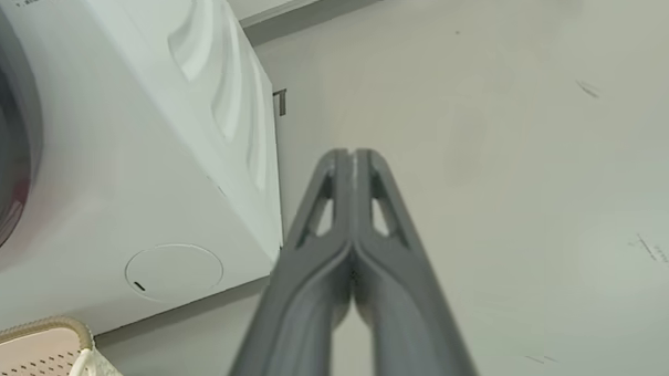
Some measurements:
Q1. What is the distance between the camera and pixel [470, 1]?
A1. roughly 98.8 cm

Q2. What is the distance between the camera and pixel [492, 335]?
A2. roughly 53.6 cm

Q3. What is the distance between the camera and pixel [359, 55]?
A3. roughly 99.3 cm

Q4. What is the distance between the camera and pixel [448, 4]?
A4. roughly 100.9 cm

